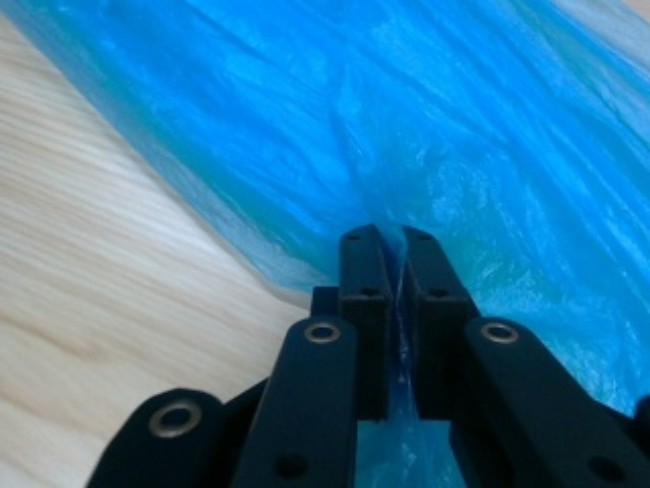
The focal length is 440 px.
**Range to the blue bag @ column 478, row 153?
a: 12.9cm
b: 7.9cm**
a

**Looking at this photo, what's the depth of point column 55, row 446?
a: 10.2cm
b: 18.3cm**
a

**Measure the straight-line distance from the blue bag @ column 478, row 153 to point column 39, row 360.
a: 12.9cm
b: 25.1cm**
a

**What's the distance from my viewpoint to point column 39, row 360?
a: 5.7cm
b: 11.0cm**
b

**Point column 55, row 446 to point column 7, row 283, how far?
a: 4.5cm
b: 3.0cm
c: 6.7cm**
a

**Tell me how far into the scene point column 472, row 269 sits, measured from the camera.
a: 18.7cm
b: 10.7cm**
b

**camera to point column 163, row 177 distance pls
a: 7.6cm
b: 11.8cm**
b

